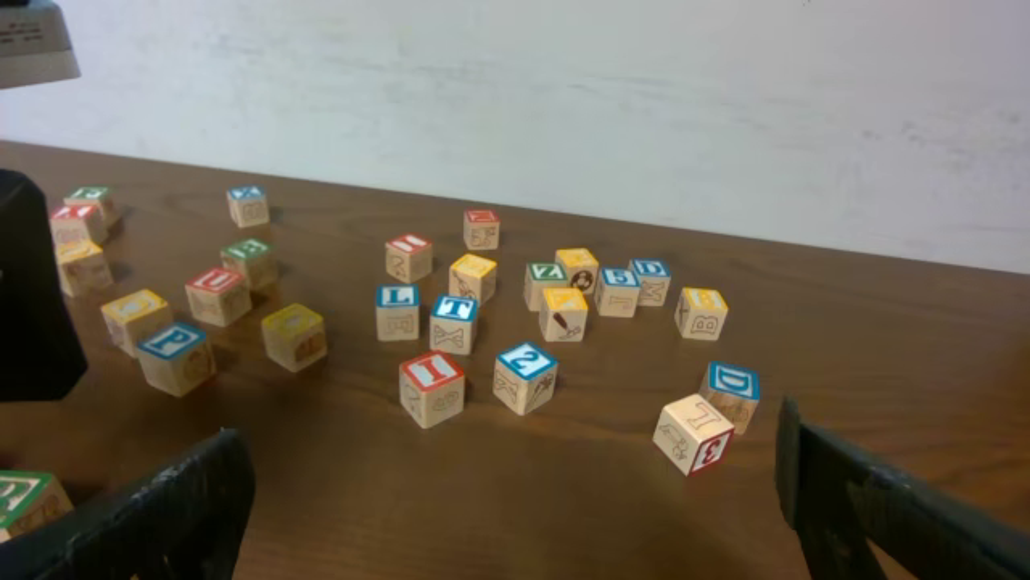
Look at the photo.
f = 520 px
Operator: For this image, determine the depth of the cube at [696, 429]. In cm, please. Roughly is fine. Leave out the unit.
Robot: 30
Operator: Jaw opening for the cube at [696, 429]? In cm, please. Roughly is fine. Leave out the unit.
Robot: 4
